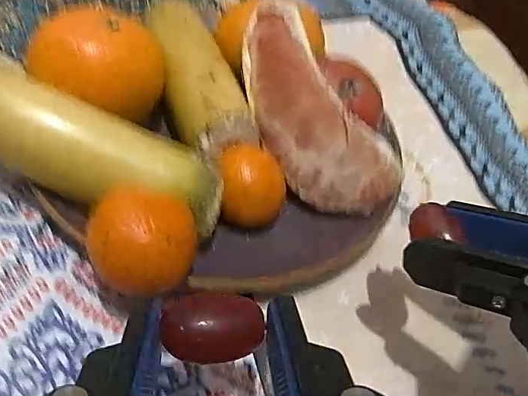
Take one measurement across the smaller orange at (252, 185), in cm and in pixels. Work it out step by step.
True size ≈ 3.5 cm
Endpoints: (250, 145), (255, 228)
Apparent size = √((255 - 250)² + (228 - 145)²) = 83 px
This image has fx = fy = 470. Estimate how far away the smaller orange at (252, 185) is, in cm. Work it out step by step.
Distance = focal length · true size / apparent size = 470 · 3.5 / 83 = 19.8 cm
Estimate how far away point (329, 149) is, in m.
0.20
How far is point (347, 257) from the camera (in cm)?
18.6
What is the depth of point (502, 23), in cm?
170.5
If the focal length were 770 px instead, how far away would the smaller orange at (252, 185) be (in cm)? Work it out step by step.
Distance = focal length · true size / apparent size = 770 · 3.5 / 83 = 32.5 cm
